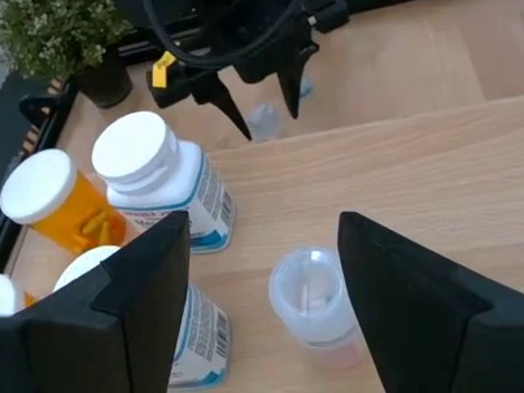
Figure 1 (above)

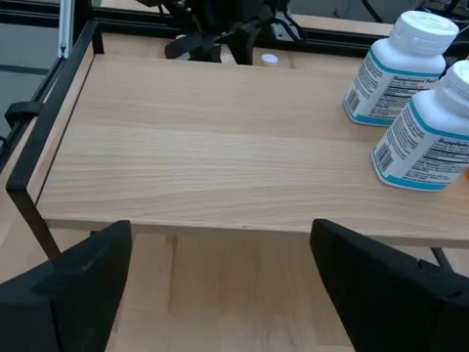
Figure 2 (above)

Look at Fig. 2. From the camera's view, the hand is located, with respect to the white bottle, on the left.
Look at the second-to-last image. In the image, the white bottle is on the left.
